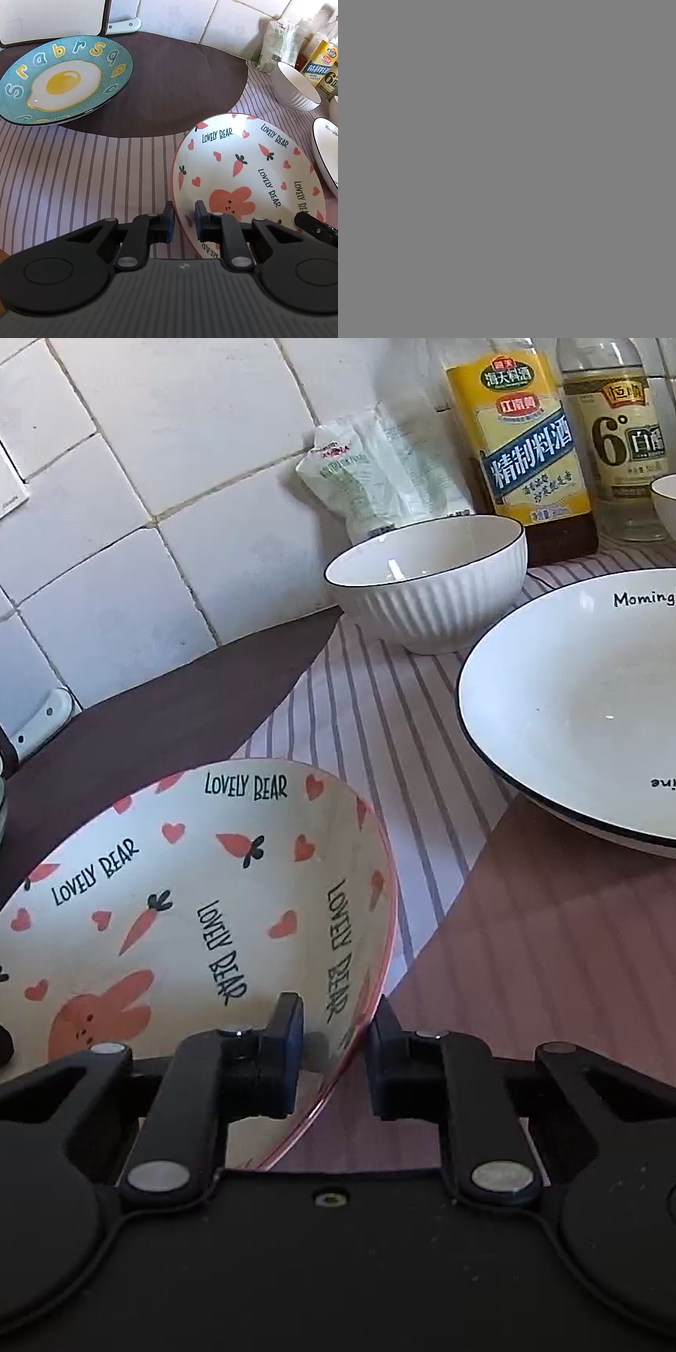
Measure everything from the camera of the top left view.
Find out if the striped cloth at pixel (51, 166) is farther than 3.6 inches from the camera Yes
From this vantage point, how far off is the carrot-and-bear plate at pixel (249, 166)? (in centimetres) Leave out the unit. 21.6
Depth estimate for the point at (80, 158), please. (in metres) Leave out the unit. 0.184
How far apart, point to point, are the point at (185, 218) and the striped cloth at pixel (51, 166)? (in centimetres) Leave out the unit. 14.1
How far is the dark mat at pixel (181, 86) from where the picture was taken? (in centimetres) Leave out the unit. 26.9
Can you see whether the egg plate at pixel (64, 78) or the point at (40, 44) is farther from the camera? point at (40, 44)
